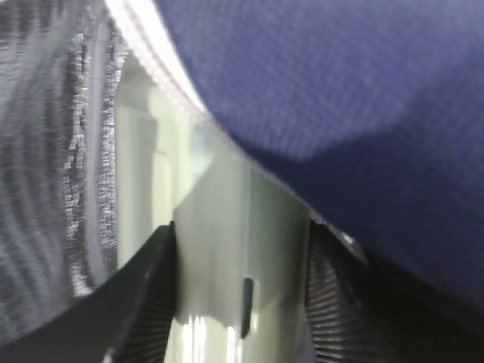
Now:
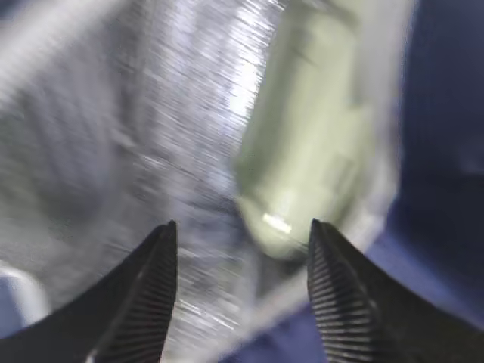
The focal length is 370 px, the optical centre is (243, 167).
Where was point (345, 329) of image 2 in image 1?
on the gripper
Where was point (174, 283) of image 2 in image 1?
on the gripper
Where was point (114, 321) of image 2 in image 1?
on the gripper
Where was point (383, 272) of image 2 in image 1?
on the gripper
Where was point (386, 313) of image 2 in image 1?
on the gripper
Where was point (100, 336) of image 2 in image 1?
on the gripper
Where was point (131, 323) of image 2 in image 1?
on the gripper
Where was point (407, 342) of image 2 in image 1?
on the gripper
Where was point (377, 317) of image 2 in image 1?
on the gripper
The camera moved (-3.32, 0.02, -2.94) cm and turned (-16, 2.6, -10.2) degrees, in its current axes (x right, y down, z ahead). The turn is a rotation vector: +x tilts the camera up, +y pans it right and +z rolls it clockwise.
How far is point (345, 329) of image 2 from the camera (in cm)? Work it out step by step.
In image 1: it moves with the camera, so can't triangulate
Depth by eye ≈ 8.4 cm
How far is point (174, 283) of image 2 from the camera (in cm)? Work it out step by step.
In image 1: it moves with the camera, so can't triangulate
Depth by eye ≈ 11.4 cm
